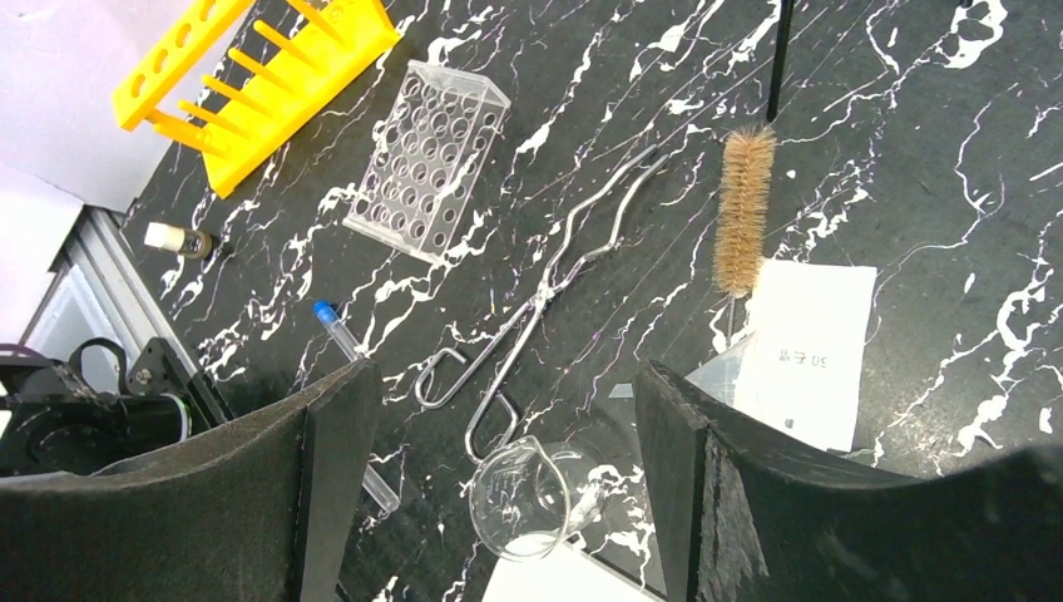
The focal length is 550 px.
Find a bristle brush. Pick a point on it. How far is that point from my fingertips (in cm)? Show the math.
Where the fingertips would meet: pixel (503, 371), depth: about 14.9 cm
Bristle brush: pixel (751, 143), depth: about 29.9 cm
Ahead = object depth - fingertip depth = 29.9 - 14.9 = 15.0 cm
Right of the fingertips: about 12.9 cm
Down from the fingertips: about -10.8 cm
Straight-line distance = sqrt(ahead^2 + right^2 + down^2) = sqrt(15.0^2 + 12.9^2 + (-10.8)^2) = 22.5 cm
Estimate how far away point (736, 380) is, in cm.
30.2
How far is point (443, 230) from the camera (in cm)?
40.4
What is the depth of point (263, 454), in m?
0.09
